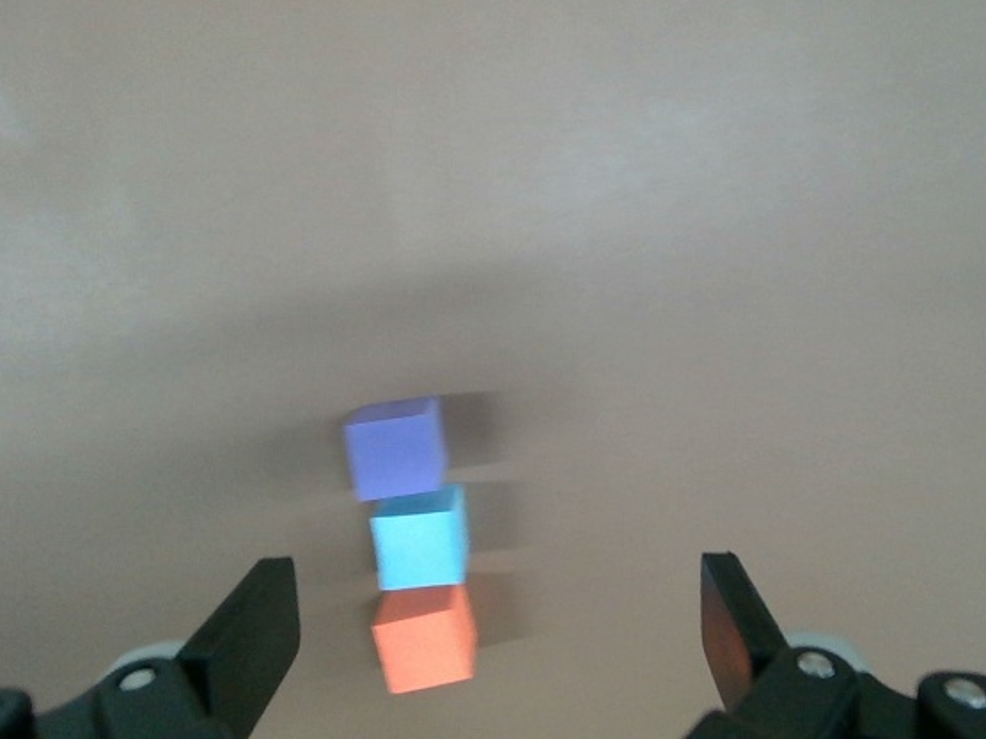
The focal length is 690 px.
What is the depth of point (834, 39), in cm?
53.6
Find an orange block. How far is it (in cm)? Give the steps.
Position in the image: (424, 638)
Endpoints: (377, 647), (476, 626)
Apparent span = sqrt((476 - 377)^2 + (647 - 626)^2) = 101 px
True span: about 8.4 cm
Distance from the camera = focal length * true span / apparent span = 690 * 8.4 / 101 = 57.4 cm
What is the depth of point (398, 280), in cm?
55.6
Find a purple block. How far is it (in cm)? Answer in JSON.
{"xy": [398, 447], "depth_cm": 51.0}
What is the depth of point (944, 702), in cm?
9.4
